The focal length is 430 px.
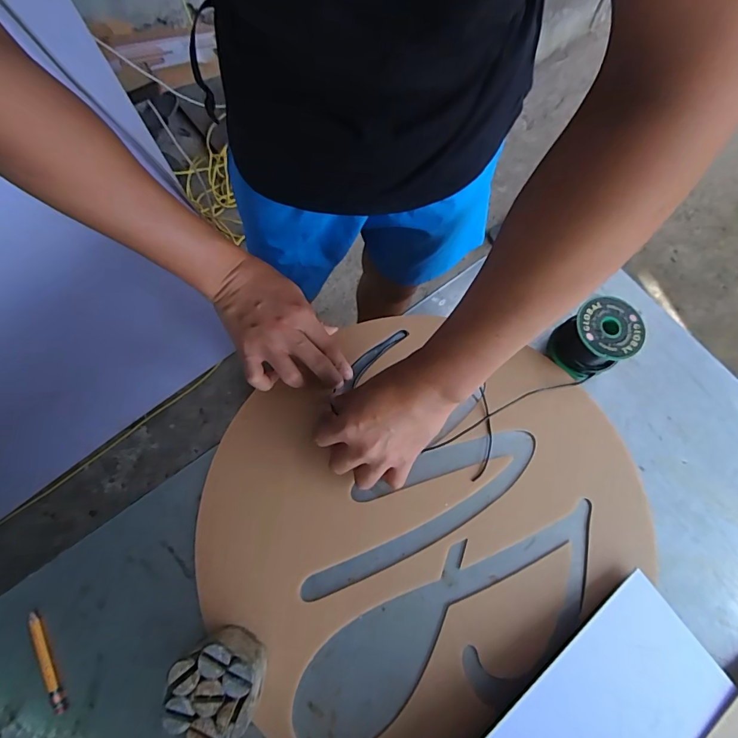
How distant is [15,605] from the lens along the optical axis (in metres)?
0.403

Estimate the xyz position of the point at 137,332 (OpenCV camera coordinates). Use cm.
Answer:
(-65.1, -10.1, 121.6)

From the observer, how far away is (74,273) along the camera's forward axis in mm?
1030

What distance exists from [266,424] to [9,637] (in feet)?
0.964

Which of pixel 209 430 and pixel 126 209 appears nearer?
pixel 126 209

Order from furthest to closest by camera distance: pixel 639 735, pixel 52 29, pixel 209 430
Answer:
pixel 209 430 → pixel 52 29 → pixel 639 735

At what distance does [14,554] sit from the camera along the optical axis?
1.062 metres

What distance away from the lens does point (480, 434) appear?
18.30 inches

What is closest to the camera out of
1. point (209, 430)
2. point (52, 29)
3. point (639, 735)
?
point (639, 735)

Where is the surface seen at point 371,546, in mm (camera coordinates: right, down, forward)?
(3, 175, 428)

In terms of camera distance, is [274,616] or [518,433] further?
[518,433]

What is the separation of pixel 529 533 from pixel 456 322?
0.791ft

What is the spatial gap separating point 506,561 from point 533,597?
39 mm

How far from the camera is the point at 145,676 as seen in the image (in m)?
0.386

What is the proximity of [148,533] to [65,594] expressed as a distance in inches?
3.55

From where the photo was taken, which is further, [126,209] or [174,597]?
[174,597]

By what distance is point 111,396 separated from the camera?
1162mm

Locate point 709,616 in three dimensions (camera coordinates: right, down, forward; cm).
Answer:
(33.0, 23.9, 41.9)

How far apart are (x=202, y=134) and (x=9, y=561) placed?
4.600ft

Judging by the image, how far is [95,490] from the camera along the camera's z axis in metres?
1.130

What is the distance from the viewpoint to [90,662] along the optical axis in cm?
38.9

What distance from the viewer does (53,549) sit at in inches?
42.37

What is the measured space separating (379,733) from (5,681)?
33.1 centimetres
